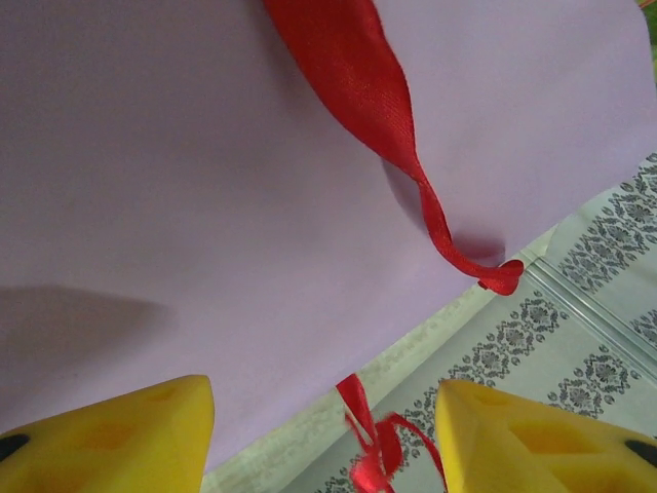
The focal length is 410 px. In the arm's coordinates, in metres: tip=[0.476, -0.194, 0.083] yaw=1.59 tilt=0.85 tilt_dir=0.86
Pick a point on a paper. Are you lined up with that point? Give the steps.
Paper: at (185, 205)
Spot straight below the gripper: (219, 266)
Offset right in the picture ≈ -0.001 m
Offset up in the picture ≈ 0.020 m
Picture right, in the arm's axes = (cos(yaw), sin(yaw)) = (cos(1.59), sin(1.59)) = (-0.019, 1.000)
Picture up, in the arm's axes = (-sin(yaw), cos(yaw)) = (-1.000, -0.019)
Move = offset right · picture right + offset up · picture up = -0.001 · (-0.019, 1.000) + 0.020 · (-1.000, -0.019) = (-0.020, -0.001) m
Target = tip + move = (0.476, -0.194) + (-0.020, -0.001) = (0.456, -0.195) m
Distance to move = √((-0.020)² + (-0.001)²) = 0.02002 m
Lined up (within 0.02 m)? 0.02002 ≥ 0.02, so no
